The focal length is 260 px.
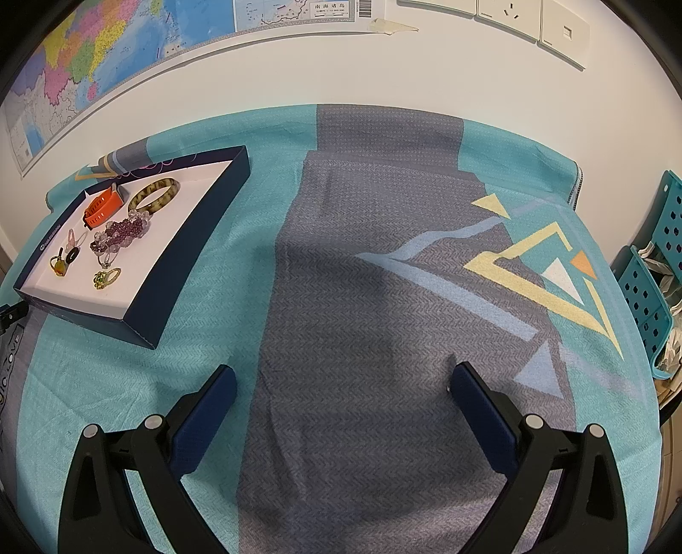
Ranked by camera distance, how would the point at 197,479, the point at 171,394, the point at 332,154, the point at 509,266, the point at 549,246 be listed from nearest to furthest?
1. the point at 197,479
2. the point at 171,394
3. the point at 509,266
4. the point at 549,246
5. the point at 332,154

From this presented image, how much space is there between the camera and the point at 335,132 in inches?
9.99

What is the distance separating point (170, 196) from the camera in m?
0.20

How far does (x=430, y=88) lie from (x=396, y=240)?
216 mm

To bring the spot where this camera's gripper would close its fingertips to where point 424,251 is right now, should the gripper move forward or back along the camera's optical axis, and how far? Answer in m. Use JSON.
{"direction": "forward", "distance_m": 0.022}

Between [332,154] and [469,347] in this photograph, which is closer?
[469,347]

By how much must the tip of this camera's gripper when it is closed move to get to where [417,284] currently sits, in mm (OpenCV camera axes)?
(39, -42, 8)

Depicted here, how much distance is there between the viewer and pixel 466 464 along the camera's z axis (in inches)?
3.30

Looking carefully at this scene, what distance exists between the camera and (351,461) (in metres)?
0.09

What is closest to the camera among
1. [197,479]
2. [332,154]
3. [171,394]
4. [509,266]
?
[197,479]

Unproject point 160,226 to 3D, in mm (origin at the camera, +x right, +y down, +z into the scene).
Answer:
(-156, -59, 181)

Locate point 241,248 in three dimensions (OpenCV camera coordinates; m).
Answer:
(-0.066, -0.030, 0.161)

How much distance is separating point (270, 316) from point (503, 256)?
152 millimetres

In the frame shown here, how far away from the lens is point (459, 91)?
0.21 meters

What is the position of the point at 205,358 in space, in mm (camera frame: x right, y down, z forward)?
(-69, 32, 116)

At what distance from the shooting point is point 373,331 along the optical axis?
124 millimetres

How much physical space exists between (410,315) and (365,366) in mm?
35

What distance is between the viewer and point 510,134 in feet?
0.75

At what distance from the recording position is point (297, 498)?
3.10 inches

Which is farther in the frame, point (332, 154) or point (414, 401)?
point (332, 154)

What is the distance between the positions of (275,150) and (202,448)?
0.913 feet

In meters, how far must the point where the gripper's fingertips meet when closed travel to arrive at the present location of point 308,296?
0.04

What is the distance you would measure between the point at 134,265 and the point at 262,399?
0.15 m

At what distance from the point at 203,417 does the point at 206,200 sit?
0.14 meters

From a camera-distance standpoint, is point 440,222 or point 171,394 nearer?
point 171,394

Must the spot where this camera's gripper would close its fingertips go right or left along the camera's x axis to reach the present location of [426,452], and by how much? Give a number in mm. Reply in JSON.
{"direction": "right", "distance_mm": 33}

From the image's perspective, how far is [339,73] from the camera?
211 millimetres
